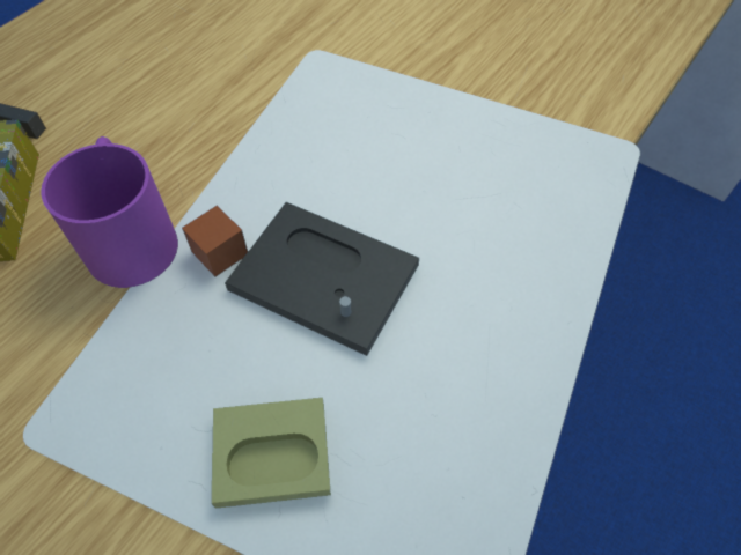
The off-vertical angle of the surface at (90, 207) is 0 degrees.
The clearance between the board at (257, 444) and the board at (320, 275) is 5.3 centimetres.
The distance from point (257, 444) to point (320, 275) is 15.3 centimetres.
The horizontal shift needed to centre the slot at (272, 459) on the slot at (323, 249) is 19.1 centimetres.
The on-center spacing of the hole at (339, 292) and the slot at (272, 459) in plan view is 15.1 centimetres.
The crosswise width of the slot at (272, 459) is 3.6 centimetres.
